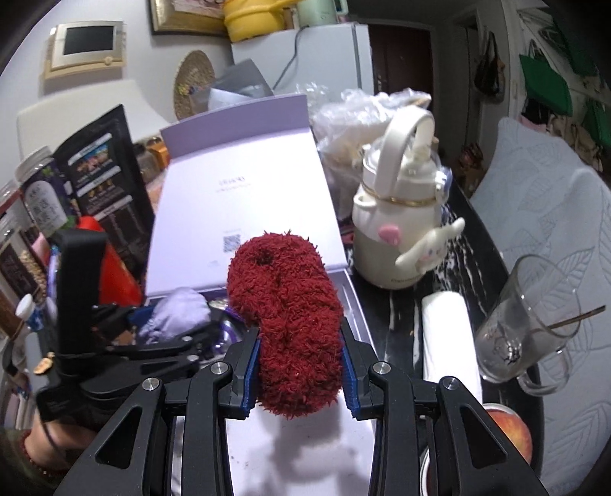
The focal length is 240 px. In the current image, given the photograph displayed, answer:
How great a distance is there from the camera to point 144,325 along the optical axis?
7.29 inches

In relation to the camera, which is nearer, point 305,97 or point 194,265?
point 194,265

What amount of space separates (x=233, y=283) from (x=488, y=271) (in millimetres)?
338

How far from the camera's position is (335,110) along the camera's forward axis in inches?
10.82

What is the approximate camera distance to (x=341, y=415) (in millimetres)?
168

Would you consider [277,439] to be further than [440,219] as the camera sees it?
No

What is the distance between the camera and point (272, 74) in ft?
2.148

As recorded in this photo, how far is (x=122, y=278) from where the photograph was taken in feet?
0.824

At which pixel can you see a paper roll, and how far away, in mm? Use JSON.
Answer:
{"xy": [447, 340], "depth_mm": 179}

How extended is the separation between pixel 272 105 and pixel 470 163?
7.217 feet

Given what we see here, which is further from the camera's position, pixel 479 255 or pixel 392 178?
pixel 479 255

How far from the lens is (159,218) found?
26.0cm

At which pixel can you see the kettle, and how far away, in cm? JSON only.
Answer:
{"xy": [397, 229], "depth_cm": 19.4}

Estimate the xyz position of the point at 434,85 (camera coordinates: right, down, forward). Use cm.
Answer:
(187.5, -246.4, 222.2)

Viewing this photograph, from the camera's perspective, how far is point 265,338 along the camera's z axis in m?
0.098

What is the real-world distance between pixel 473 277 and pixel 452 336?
0.130m

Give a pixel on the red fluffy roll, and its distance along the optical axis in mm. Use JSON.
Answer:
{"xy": [290, 317], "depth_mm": 103}

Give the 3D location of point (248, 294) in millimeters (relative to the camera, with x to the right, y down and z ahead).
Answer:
(-26, 17, 111)

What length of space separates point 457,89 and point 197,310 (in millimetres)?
3327

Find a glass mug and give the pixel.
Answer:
[523, 328]

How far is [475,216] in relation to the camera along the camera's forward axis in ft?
1.166
